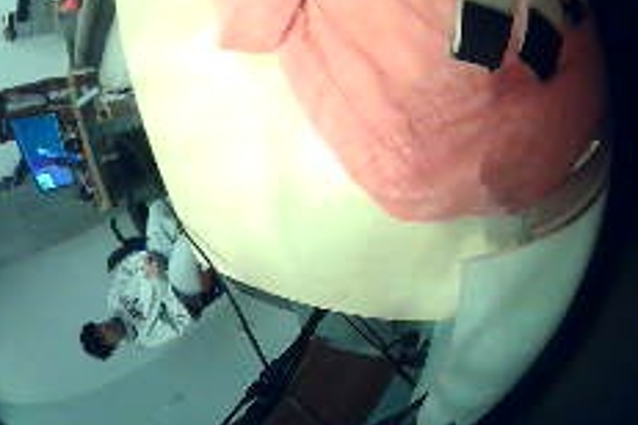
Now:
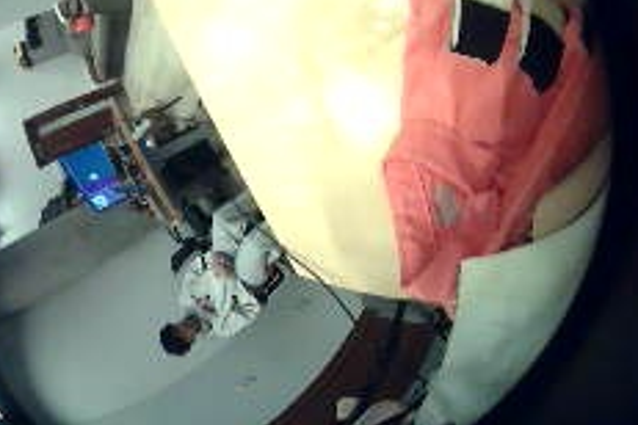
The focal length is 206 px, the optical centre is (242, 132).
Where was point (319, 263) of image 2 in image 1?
[213, 240]
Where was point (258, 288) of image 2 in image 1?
[190, 298]
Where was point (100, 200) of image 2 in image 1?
[45, 178]
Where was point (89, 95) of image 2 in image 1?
[62, 79]
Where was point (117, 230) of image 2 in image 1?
[60, 218]
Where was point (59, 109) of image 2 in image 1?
[31, 86]
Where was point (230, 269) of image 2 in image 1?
[162, 272]
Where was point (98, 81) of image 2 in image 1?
[74, 67]
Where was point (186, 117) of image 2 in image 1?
hidden
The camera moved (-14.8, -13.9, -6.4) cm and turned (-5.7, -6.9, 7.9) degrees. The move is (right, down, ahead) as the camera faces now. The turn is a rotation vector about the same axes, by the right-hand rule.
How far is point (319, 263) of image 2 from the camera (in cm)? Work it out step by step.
Match in image 1: (213, 240)
Lens distortion: too large to triangulate
Depth ~ 37.4 cm
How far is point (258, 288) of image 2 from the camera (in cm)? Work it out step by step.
Match in image 1: (190, 298)
Lens distortion: too large to triangulate
Depth ~ 115.6 cm
